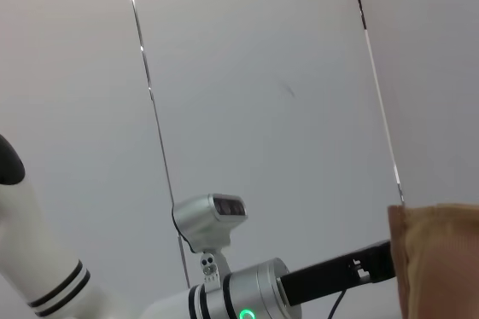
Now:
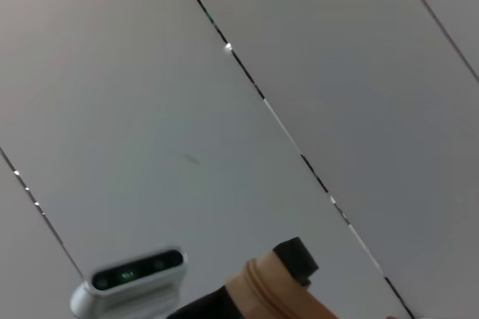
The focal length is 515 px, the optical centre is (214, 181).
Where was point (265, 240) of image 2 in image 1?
[327, 189]
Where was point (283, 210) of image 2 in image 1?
[352, 170]
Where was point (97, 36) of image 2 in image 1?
out of view
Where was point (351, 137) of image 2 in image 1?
[446, 122]
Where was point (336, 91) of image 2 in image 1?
[452, 75]
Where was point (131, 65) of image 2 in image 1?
out of view
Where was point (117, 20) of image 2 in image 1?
out of view
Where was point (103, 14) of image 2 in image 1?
out of view
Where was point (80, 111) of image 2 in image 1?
[215, 11]
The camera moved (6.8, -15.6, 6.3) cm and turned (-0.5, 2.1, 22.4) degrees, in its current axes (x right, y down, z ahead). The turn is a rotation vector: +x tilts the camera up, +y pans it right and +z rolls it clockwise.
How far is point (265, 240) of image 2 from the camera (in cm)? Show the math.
In image 1: (327, 189)
Lens distortion: small
With the camera's turn undone = (327, 189) rotated by (0.5, -2.1, -22.4) degrees = (302, 145)
Parallax in y = 145 - 240 = -95 px
Pixels from centre = 145 - 181 = -36 px
Depth = (focal length * move down - pixels from centre * move ahead) / parallax = (515 * (-15.6) - (-36) * 6.3) / (-95) = (-8034 - (-226.8)) / (-95) = -7807.2 / (-95) = 82.2 cm
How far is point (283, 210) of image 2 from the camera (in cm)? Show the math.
In image 1: (352, 170)
Lens distortion: small
With the camera's turn undone = (352, 170) rotated by (0.5, -2.1, -22.4) degrees = (317, 118)
Parallax in y = 118 - 210 = -92 px
Pixels from centre = 118 - 181 = -63 px
Depth = (focal length * move down - pixels from centre * move ahead) / parallax = (515 * (-15.6) - (-63) * 6.3) / (-92) = (-8034 - (-396.9)) / (-92) = -7637.1 / (-92) = 83.0 cm
